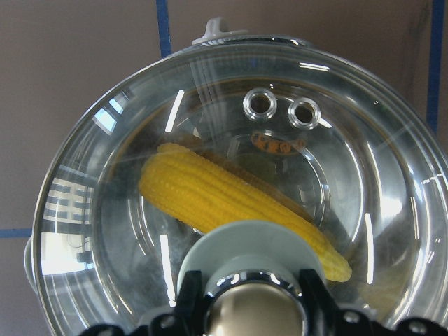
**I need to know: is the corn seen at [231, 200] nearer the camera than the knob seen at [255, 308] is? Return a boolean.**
False

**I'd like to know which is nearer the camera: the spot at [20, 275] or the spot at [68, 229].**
spot at [68, 229]

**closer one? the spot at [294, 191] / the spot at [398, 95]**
spot at [398, 95]

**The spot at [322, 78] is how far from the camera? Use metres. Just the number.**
0.176

